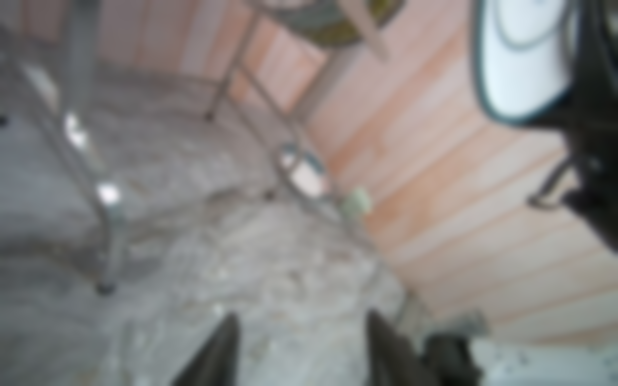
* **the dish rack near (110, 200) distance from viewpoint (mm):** 160
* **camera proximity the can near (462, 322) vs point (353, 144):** can near (462, 322)
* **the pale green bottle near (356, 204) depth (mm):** 645
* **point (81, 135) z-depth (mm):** 157
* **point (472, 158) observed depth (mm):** 610
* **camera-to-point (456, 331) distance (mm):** 532
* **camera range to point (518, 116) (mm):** 132
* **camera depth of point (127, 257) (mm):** 265
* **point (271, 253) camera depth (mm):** 413
